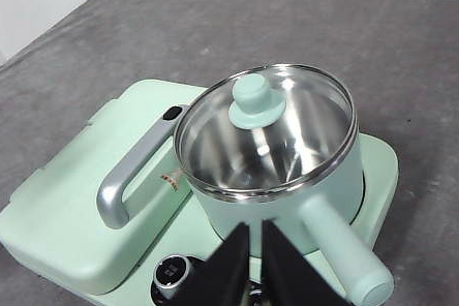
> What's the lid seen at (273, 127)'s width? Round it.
4 inches
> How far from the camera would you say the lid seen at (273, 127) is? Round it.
15 inches
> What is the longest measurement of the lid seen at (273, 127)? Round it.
6 inches
